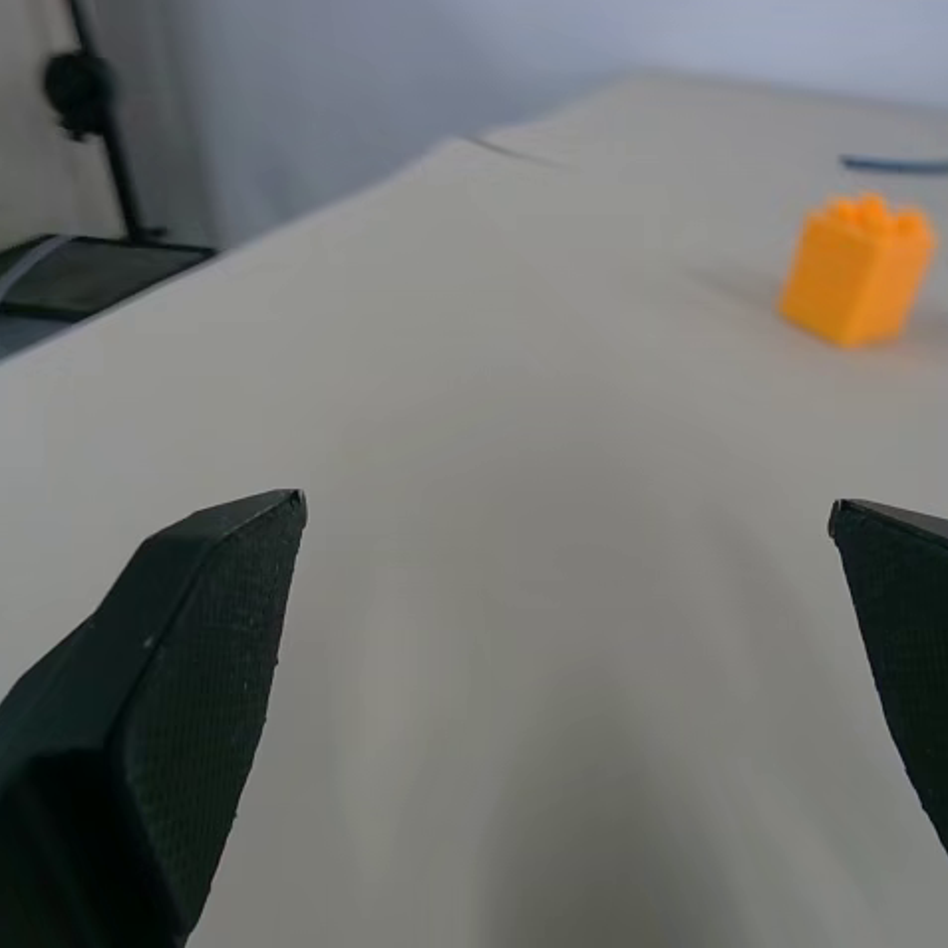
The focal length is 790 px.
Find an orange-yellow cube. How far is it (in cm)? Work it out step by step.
Position in the image: (857, 273)
Endpoints: (829, 343), (883, 200)
Apparent span = sqrt((883 - 829)^2 + (343 - 200)^2) = 153 px
True span ≈ 5.4 cm
Depth = focal length * true span / apparent span = 790 * 5.4 / 153 = 27.9 cm
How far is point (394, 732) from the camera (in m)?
0.150
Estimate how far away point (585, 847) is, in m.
0.133
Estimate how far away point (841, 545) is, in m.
0.103
